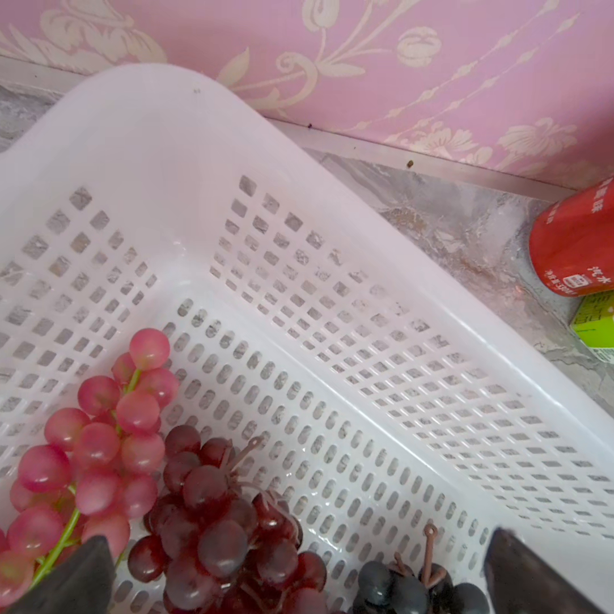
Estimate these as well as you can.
- How far left or right should I steer the arm to line up with the white basket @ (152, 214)? (Unit: millimetres)
- 64 millimeters left
- How much approach distance remains between the fingertips and the white basket? (Unit: millimetres)
- 107 millimeters
- Measure how far the white basket sits above or below the gripper's centerline in the wrist view. (Unit: millimetres)
- 57 millimeters up
